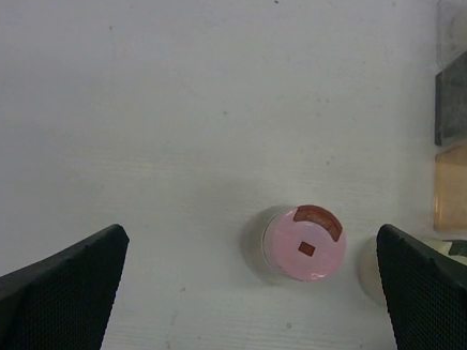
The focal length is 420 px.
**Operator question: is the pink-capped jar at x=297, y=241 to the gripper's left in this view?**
no

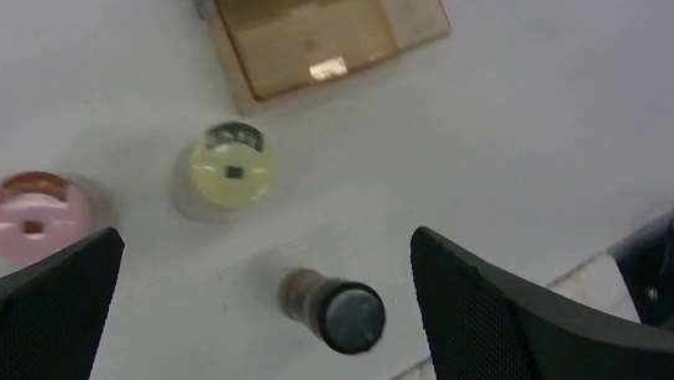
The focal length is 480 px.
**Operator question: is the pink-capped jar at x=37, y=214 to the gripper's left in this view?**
yes

